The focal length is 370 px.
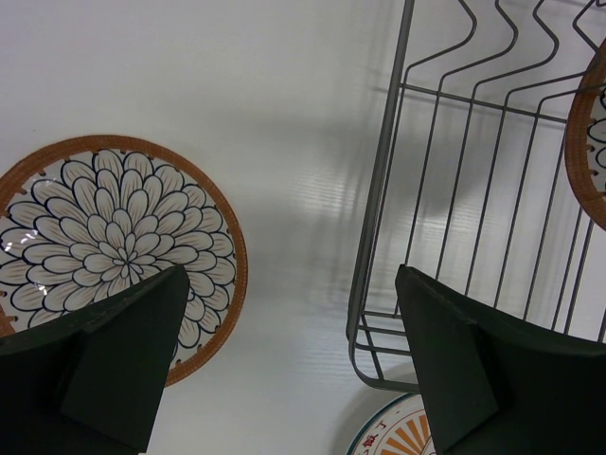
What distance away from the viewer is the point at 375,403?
1.149 ft

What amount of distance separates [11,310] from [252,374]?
199mm

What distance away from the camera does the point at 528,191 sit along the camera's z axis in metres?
0.345

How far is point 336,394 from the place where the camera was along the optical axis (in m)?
0.345

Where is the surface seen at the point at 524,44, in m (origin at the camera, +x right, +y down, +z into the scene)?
(0.196, -0.165, 0.331)

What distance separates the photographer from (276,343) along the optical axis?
13.13 inches

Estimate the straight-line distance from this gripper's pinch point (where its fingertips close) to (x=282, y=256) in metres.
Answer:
0.177

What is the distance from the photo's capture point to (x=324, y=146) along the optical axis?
0.320 m

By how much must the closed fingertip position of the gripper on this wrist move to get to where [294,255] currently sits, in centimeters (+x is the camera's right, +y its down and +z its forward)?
(-0.4, 0.6, 17.8)

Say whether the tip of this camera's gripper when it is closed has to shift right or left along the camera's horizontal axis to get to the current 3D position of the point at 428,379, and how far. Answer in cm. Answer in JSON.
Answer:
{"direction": "right", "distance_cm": 4.3}

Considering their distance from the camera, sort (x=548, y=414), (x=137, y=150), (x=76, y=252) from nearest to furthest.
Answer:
(x=548, y=414) → (x=137, y=150) → (x=76, y=252)

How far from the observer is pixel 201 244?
1.019 ft

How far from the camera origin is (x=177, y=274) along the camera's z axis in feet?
0.445

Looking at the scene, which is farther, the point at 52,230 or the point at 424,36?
the point at 424,36

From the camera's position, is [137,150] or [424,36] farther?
[424,36]

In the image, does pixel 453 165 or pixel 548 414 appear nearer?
pixel 548 414

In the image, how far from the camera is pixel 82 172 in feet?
0.942

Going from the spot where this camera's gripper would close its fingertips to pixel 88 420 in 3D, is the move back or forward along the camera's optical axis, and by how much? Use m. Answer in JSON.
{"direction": "back", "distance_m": 0.069}

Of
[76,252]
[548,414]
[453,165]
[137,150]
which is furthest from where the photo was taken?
[453,165]

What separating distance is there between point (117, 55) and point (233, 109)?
0.100 meters

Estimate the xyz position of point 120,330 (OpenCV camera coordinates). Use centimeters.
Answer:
(-4.7, 2.6, 9.4)

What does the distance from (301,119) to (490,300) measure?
0.244 meters

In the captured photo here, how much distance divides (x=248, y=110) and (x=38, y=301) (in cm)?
23.1

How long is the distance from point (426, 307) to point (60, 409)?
9.3 centimetres

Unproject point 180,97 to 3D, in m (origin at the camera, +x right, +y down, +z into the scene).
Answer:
(-0.104, -0.107, 0.303)

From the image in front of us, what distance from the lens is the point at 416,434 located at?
0.354m

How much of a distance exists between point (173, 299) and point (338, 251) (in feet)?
0.701
